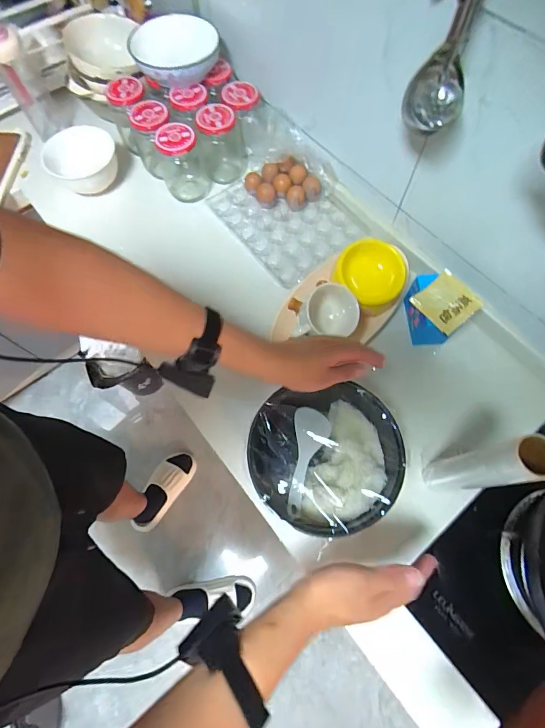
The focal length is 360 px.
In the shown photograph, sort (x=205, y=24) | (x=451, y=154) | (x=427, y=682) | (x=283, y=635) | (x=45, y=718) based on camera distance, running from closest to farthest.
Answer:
(x=283, y=635), (x=427, y=682), (x=451, y=154), (x=205, y=24), (x=45, y=718)

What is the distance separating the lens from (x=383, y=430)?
517 mm

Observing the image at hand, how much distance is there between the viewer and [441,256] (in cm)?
70.8

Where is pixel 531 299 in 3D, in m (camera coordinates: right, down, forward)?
(0.448, -0.111, 0.628)

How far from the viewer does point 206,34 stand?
0.76 meters

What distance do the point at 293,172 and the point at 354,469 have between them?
2.091 feet

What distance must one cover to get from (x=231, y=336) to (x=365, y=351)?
0.19 metres

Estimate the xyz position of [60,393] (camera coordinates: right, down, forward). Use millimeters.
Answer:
(-848, 119, 1452)

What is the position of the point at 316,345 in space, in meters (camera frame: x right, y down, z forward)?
(0.058, -0.025, 0.479)

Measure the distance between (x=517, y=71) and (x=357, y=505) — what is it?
589 millimetres

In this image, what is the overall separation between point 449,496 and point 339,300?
365mm

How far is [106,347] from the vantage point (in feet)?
4.08

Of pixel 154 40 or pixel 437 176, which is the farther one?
pixel 154 40

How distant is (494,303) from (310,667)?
1186 mm

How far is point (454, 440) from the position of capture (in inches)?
24.24

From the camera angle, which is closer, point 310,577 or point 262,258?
point 310,577

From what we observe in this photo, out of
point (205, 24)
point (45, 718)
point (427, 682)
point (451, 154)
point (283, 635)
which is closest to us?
point (283, 635)

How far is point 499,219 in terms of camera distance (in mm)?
592

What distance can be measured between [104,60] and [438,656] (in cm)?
136.4

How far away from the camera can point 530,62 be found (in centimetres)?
42.9

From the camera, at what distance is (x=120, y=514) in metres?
0.99

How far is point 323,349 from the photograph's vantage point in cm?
47.3

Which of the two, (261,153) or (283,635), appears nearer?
(283,635)
